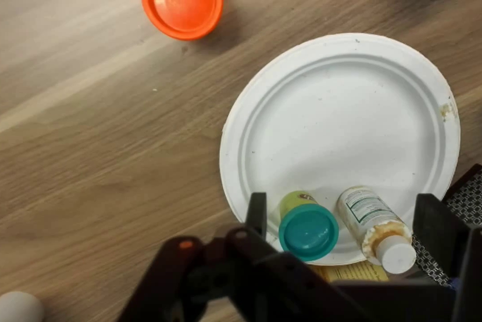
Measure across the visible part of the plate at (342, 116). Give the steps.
Actual size ≈ 21.1 cm
Edges: (219, 153), (459, 118)
Size in pixels = sqrt((459 - 219)^2 + (153 - 118)^2) = 243 px
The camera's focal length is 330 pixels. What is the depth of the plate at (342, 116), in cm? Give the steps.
Distance = focal length * actual size / size in pixels = 330 * 21.1 / 243 = 28.7 cm
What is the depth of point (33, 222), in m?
0.302
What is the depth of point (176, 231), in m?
0.320
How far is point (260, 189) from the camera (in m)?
0.309
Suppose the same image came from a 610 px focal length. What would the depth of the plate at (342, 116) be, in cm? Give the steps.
Distance = focal length * actual size / size in pixels = 610 * 21.1 / 243 = 53.0 cm
